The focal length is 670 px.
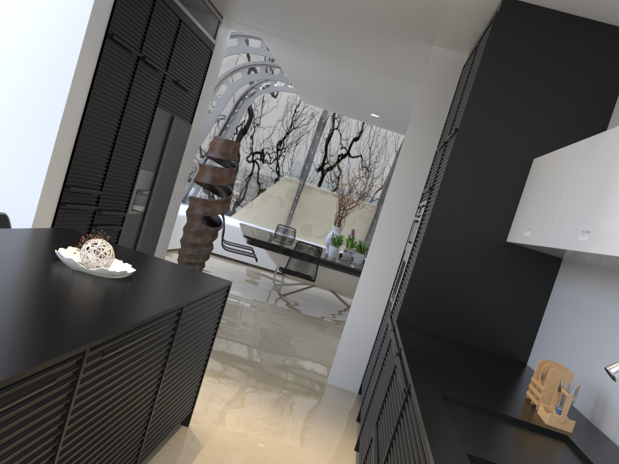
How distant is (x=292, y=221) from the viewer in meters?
12.5

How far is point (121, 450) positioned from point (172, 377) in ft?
1.65

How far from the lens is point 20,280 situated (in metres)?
2.21

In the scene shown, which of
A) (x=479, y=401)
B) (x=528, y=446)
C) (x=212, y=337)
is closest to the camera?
(x=528, y=446)

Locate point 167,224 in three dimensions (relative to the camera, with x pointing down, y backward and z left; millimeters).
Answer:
(-74, -6918, 1477)

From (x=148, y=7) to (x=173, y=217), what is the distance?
2591mm

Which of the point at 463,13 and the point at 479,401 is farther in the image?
the point at 463,13

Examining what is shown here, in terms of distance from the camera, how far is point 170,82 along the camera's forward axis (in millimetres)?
5820

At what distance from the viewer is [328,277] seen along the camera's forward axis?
929 centimetres

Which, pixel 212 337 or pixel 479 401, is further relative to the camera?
pixel 212 337

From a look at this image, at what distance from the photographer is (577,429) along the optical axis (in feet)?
8.60

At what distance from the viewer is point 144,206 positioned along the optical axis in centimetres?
605

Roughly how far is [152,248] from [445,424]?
4.96 meters

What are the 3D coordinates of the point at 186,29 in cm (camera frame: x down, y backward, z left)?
(-175, -580, 107)

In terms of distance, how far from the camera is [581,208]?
2806 mm

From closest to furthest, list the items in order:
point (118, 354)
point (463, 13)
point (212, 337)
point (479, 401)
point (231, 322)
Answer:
point (118, 354) → point (479, 401) → point (212, 337) → point (463, 13) → point (231, 322)

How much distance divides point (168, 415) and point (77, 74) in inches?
92.0

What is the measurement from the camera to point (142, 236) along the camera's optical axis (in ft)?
20.5

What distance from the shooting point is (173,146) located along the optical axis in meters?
6.34

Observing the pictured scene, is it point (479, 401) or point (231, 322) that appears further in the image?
point (231, 322)

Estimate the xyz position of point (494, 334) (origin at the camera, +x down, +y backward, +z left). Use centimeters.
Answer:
(62, -407, -112)

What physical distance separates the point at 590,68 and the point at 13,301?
3454mm

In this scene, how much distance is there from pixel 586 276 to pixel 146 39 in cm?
354
